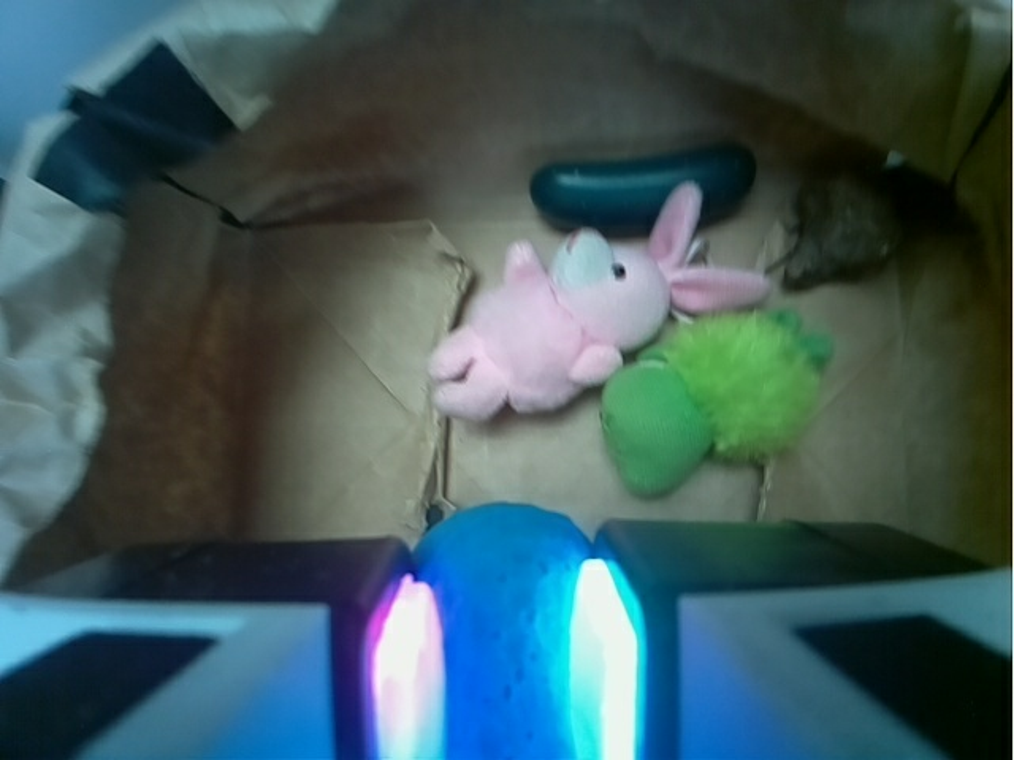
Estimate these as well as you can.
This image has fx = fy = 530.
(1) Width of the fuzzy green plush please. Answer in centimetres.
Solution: About 4.3 centimetres.
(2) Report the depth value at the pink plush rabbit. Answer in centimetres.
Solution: About 15.5 centimetres.
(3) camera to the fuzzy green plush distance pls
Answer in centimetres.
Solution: About 14.3 centimetres.
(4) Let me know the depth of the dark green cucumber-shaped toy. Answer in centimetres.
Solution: About 16.9 centimetres.
